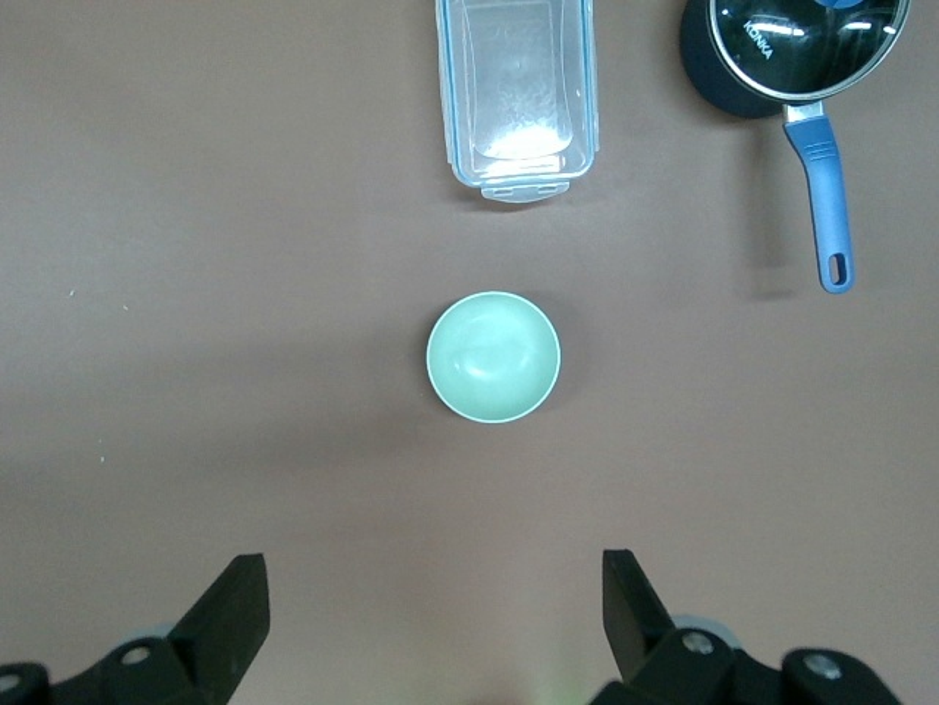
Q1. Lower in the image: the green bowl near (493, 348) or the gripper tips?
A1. The gripper tips.

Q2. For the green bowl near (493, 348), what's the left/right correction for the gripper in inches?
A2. Right by 1.4 inches.

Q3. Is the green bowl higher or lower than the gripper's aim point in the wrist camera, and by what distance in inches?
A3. Up by 0.6 inches.

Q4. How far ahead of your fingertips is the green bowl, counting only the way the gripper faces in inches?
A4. Approximately 17.6 inches.

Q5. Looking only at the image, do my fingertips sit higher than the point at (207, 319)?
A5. No.

